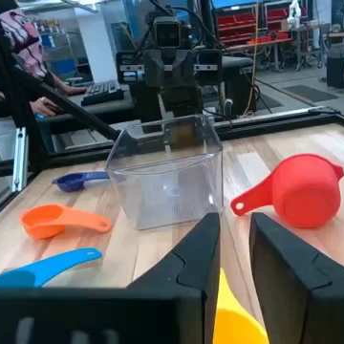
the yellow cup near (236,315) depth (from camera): 9.0 inches.
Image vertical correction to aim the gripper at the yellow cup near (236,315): Down.
